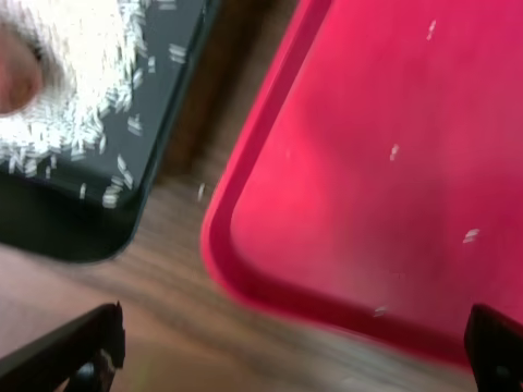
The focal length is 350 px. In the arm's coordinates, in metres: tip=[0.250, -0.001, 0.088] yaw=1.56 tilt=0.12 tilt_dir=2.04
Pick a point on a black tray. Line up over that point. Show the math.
Black tray: pixel (19, 211)
Going straight down, the gripper lands at: (276, 187)
Error right in the image ≈ -0.124 m
Error up in the image ≈ -0.005 m
Image right, in the arm's axes = (cos(yaw), sin(yaw)) = (cos(1.56), sin(1.56)) = (0.011, 1.000)
Image up, in the arm's axes = (-sin(yaw), cos(yaw)) = (-1.000, 0.011)
Move = error right × image right + error up × image up = -0.124 × (0.011, 1.000) + (-0.005) × (-1.000, 0.011) = (0.004, -0.124) m
Goal = tip + move = (0.250, -0.001) + (0.004, -0.124) = (0.254, -0.125) m
Distance to move = √(0.004² + (-0.124)²) = 0.124 m
Lined up before moving (within 0.02 m)? 0.124 ≥ 0.02, so no
